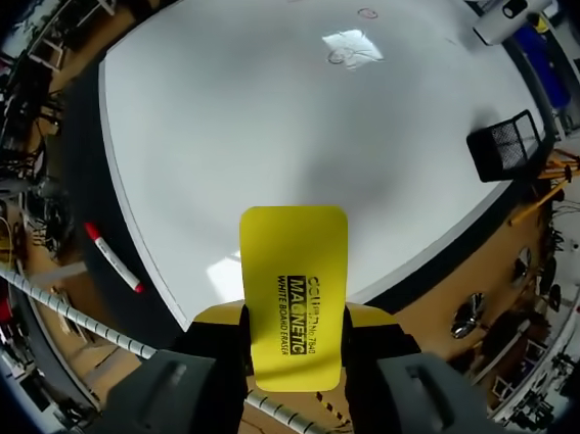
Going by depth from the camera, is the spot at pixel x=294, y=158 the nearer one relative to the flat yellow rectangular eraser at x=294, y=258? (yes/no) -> No
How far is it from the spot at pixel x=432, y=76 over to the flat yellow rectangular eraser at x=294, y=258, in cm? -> It's about 32.0 cm.
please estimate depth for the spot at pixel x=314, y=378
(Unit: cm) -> 8.8 cm or so.
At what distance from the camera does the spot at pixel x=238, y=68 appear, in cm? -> About 21.4 cm.
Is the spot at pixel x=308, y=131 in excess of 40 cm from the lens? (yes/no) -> No
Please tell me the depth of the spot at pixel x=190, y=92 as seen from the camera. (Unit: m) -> 0.216 m, roughly.
